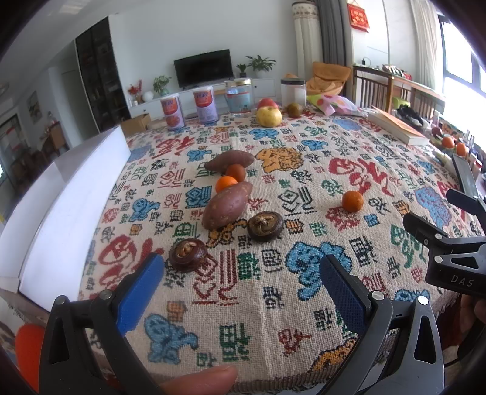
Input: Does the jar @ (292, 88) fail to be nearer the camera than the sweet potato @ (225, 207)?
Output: Yes
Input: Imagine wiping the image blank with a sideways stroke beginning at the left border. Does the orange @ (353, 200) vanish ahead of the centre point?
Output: No
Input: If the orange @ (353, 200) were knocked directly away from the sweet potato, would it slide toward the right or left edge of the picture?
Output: Right
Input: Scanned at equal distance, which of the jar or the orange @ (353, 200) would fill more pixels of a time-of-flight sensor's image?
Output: The jar
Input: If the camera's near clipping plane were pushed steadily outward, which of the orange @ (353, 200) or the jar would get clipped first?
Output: The orange
